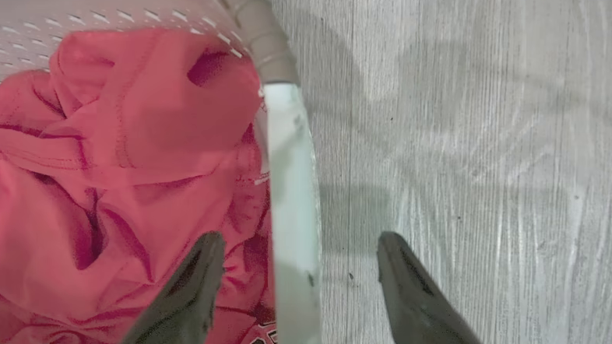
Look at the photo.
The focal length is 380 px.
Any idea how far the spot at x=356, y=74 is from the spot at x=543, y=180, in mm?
140

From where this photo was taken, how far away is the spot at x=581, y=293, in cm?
24.2

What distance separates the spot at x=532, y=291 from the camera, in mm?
247

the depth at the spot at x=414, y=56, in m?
0.260

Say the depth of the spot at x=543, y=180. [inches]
9.7

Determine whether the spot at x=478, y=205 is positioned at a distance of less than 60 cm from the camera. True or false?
true

